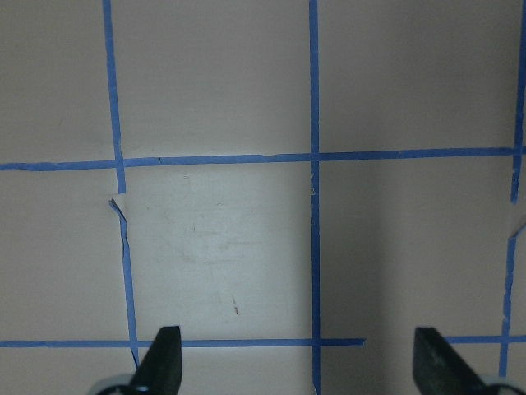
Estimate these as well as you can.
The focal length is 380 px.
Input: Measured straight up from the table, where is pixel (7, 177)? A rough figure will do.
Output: roughly 0 centimetres
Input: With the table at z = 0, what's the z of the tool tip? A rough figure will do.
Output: roughly 32 centimetres
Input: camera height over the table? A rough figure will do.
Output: roughly 47 centimetres
